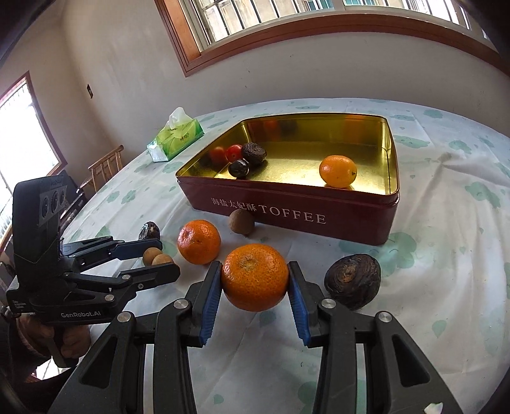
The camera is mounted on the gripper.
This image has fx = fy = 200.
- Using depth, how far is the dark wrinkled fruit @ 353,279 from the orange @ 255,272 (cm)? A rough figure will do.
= 6
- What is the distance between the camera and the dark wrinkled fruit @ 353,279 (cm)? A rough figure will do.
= 10
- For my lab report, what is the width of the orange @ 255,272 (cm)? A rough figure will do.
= 4
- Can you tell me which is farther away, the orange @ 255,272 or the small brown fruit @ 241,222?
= small brown fruit
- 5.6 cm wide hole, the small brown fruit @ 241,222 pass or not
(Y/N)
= Y
